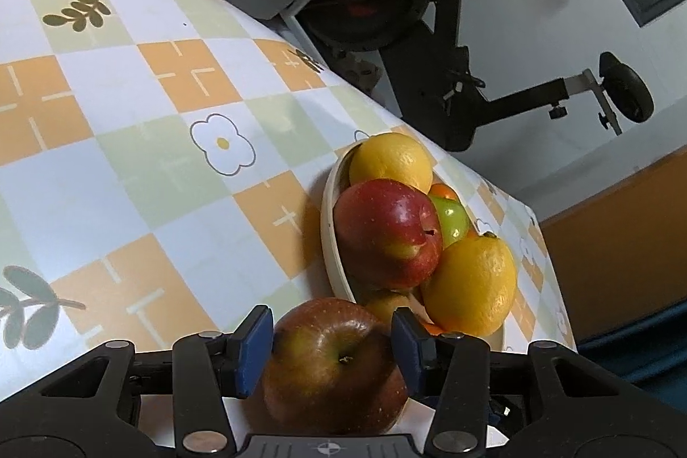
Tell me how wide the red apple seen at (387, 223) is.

2.1 inches

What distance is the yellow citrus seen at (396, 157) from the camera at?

10.0 inches

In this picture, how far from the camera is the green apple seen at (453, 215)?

11.0 inches

